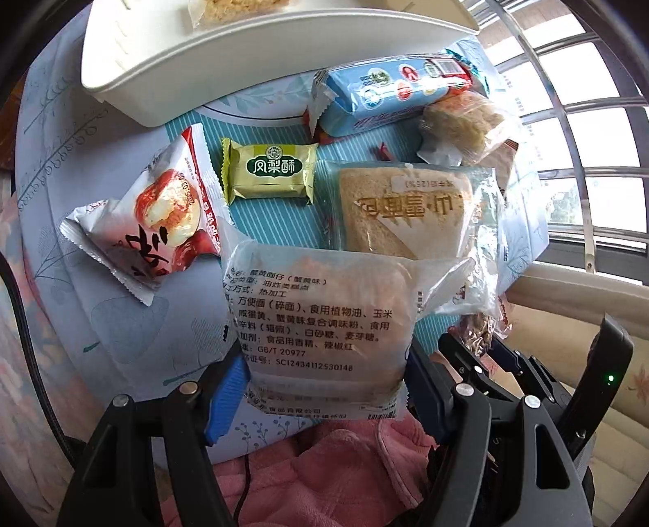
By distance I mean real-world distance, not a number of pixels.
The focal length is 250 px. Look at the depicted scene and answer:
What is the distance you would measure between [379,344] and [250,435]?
188 mm

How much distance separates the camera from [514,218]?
0.26 meters

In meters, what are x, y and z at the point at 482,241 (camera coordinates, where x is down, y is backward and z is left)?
(-0.018, -0.168, -0.122)

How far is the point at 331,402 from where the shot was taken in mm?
95

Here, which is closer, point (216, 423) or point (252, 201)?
point (216, 423)

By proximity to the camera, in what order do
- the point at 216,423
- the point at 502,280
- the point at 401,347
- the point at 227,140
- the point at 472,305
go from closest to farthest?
the point at 216,423
the point at 401,347
the point at 227,140
the point at 472,305
the point at 502,280

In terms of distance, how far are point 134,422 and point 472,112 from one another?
273mm

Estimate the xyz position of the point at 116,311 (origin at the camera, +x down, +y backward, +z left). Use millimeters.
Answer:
(35, -143, 161)

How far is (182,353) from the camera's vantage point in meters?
0.16

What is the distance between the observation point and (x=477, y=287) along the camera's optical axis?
0.17m

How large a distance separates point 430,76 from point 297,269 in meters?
0.17

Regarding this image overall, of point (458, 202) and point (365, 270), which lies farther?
point (458, 202)

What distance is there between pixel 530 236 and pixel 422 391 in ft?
1.12

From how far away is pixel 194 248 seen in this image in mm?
133

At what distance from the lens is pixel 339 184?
0.17 m

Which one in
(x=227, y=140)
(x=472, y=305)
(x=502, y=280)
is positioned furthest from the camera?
(x=502, y=280)

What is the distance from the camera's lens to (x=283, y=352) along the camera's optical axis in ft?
0.28

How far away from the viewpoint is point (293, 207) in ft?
0.58

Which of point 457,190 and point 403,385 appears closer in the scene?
point 403,385

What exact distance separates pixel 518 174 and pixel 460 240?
0.744 feet

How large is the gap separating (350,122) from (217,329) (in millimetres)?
172

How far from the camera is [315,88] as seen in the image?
139 millimetres

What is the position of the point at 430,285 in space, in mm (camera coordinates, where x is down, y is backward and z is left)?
(7, -81, -36)
